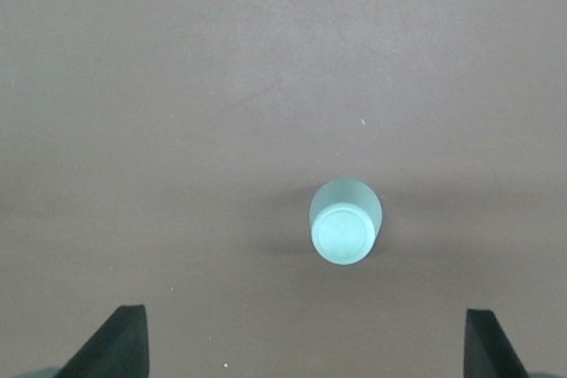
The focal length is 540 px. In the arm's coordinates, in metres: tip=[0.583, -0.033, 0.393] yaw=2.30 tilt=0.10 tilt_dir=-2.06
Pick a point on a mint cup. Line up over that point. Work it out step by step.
Mint cup: at (346, 208)
Going straight down, the gripper lands at: (346, 174)
Offset right in the picture ≈ 0.002 m
Offset up in the picture ≈ -0.020 m
Picture right, in the arm's axes = (cos(yaw), sin(yaw)) = (cos(2.30), sin(2.30)) = (-0.666, 0.746)
Picture up, in the arm's axes = (-sin(yaw), cos(yaw)) = (-0.746, -0.666)
Move = offset right * picture right + offset up * picture up = 0.002 * (-0.666, 0.746) + (-0.020) * (-0.746, -0.666) = (0.014, 0.015) m
Target = tip + move = (0.583, -0.033) + (0.014, 0.015) = (0.597, -0.018) m
Length of the move = sqrt(0.014^2 + 0.015^2) = 0.021 m
Lined up before moving (within 0.02 m)? 0.021 >= 0.02, so no
